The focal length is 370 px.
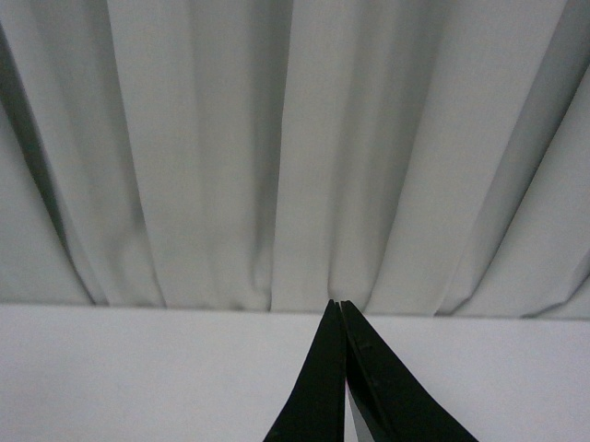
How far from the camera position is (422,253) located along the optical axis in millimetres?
410

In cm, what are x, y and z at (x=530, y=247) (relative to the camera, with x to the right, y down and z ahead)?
(26.2, 2.4, 40.5)

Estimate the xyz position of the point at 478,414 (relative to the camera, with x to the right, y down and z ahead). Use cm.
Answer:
(20.0, 20.7, 39.7)

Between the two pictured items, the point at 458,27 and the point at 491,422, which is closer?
the point at 458,27

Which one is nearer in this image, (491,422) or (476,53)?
(476,53)

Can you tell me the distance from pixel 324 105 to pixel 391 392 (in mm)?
280

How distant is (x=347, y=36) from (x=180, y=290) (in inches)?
13.67

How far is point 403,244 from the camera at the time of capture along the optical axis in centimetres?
40.3

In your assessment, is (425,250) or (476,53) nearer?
(476,53)

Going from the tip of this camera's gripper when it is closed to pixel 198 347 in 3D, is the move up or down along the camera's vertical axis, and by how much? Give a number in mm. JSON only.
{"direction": "down", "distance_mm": 129}

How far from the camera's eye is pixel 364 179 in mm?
378

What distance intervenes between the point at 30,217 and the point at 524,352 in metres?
0.606

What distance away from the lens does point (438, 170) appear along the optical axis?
13.58 inches

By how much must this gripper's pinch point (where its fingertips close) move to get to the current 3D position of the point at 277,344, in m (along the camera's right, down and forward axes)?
(-0.031, 0.127, 0.359)

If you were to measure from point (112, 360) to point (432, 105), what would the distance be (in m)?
0.442

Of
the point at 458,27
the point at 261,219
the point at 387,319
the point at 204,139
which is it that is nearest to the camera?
the point at 458,27

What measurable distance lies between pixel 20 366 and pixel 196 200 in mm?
295

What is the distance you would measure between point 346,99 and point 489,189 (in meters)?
0.184

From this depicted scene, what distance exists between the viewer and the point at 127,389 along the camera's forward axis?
405 mm

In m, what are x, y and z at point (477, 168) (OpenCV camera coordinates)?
(0.170, -0.054, 0.341)

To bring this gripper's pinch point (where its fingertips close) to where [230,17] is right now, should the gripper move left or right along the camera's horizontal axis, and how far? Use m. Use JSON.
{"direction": "left", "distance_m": 0.058}

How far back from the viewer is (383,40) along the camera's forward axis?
0.970 ft

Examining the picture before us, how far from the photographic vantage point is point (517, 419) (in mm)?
395

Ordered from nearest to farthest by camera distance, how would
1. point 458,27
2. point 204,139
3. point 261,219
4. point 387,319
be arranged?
point 458,27, point 204,139, point 261,219, point 387,319

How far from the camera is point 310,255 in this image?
422 millimetres

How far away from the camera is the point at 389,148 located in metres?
0.361

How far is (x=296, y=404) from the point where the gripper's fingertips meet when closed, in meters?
0.037
